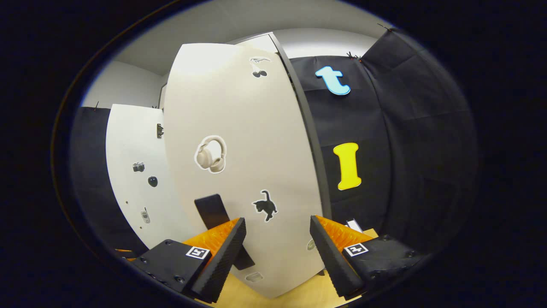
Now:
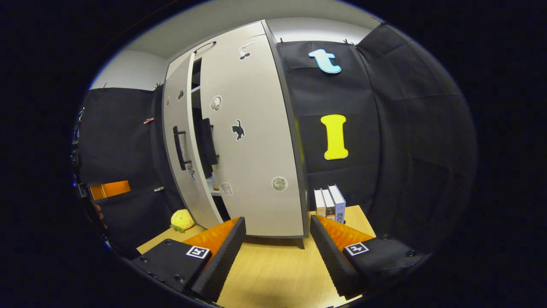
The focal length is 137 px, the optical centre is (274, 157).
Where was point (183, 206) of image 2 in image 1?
hidden
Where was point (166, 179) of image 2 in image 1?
hidden
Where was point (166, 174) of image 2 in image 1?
hidden
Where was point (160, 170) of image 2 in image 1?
hidden
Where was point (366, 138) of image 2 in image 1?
[378, 163]
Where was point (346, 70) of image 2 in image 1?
[355, 90]
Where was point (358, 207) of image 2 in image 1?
[372, 230]
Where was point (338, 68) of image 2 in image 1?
[347, 88]
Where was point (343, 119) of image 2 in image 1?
[356, 146]
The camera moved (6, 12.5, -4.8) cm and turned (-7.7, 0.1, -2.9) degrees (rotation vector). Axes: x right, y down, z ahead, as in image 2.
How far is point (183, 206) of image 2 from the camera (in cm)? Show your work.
Match in image 1: hidden, so can't triangulate
Depth by eye ≈ 92.2 cm
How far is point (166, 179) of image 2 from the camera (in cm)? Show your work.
Match in image 1: hidden, so can't triangulate
Depth by eye ≈ 86.4 cm
